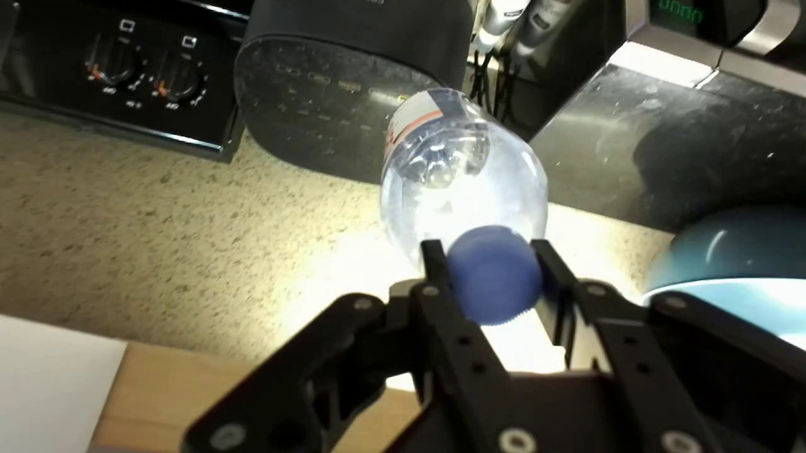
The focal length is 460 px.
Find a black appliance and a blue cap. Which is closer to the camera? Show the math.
Black appliance: at (118, 65), depth ≈ 53.6 cm
Blue cap: at (493, 268), depth ≈ 14.6 cm
Depths: 14.6 < 53.6
Closer: blue cap
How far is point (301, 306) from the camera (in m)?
0.639
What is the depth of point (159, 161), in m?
0.660
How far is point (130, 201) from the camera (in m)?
0.635
